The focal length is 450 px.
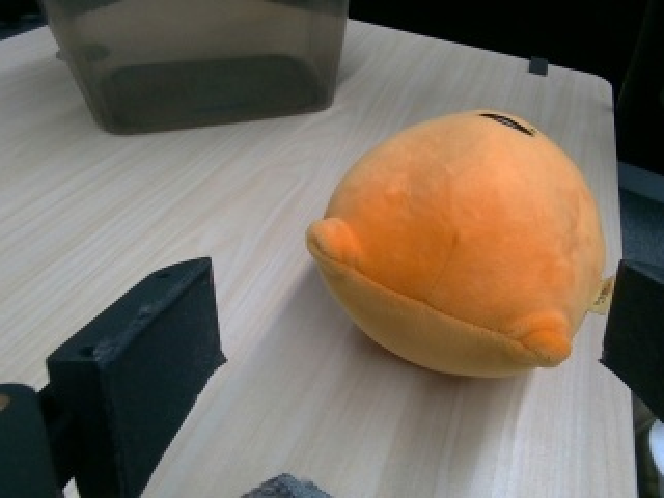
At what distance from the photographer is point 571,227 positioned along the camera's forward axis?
0.17 m

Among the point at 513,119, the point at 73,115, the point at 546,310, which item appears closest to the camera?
the point at 546,310

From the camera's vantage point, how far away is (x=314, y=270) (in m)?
0.27

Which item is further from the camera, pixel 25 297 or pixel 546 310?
pixel 25 297

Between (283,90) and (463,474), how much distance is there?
33.3cm

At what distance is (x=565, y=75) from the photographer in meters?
0.48

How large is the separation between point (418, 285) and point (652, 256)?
4.633 ft

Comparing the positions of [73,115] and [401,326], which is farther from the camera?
[73,115]

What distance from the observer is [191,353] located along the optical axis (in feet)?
0.28

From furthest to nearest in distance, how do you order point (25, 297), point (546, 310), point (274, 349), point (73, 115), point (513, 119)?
point (73, 115)
point (25, 297)
point (274, 349)
point (513, 119)
point (546, 310)

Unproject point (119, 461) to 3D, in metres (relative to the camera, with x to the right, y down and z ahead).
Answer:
(-0.029, 0.029, 0.064)

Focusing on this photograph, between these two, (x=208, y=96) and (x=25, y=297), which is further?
(x=208, y=96)

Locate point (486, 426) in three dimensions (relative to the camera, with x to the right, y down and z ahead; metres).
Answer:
(0.072, 0.082, 0.203)

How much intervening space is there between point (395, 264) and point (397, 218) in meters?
0.02

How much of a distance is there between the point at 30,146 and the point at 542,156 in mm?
355

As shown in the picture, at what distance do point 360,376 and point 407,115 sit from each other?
269 millimetres

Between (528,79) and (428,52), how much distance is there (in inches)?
4.61

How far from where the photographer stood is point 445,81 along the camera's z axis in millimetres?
460

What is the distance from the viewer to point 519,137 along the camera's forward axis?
19.0 cm

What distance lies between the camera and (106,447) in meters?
0.06

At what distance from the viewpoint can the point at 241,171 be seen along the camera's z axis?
1.109ft

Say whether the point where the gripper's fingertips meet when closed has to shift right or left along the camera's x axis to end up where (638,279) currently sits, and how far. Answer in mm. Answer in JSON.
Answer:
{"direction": "right", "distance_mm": 41}

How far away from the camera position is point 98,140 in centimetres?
36.0

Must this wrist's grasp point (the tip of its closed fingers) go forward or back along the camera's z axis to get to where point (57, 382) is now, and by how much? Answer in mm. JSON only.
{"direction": "back", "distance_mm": 49}

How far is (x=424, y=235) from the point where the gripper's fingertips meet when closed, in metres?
0.06

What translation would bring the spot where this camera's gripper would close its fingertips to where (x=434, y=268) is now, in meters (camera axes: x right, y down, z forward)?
(0.018, 0.000, 0.052)

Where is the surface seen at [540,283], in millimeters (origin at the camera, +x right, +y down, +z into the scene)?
(77, 13, 160)
